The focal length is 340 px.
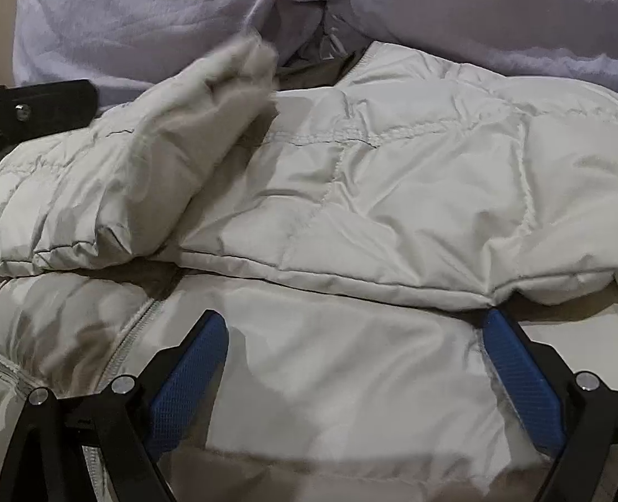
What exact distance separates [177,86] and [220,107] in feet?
0.082

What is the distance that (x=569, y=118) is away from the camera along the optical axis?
11.4 cm

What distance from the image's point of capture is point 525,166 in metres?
0.106

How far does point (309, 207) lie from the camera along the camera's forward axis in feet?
0.461

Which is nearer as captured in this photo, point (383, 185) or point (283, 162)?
point (383, 185)

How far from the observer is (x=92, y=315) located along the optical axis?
0.128 m

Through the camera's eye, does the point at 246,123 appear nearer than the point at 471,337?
No

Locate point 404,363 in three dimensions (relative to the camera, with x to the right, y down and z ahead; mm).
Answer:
(28, 34, 96)

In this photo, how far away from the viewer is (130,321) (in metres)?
0.127

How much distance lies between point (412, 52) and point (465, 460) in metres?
0.303

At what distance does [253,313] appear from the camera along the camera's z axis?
0.114 metres

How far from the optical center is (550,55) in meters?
0.212

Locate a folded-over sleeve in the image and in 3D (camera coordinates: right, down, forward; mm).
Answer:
(412,213), at (37, -13, 118)

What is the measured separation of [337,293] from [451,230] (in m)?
0.044

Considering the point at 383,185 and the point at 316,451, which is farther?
the point at 383,185

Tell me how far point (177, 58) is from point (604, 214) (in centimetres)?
41.0

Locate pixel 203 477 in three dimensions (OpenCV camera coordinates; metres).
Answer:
(-0.032, 0.065, 0.079)

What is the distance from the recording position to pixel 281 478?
0.076 metres
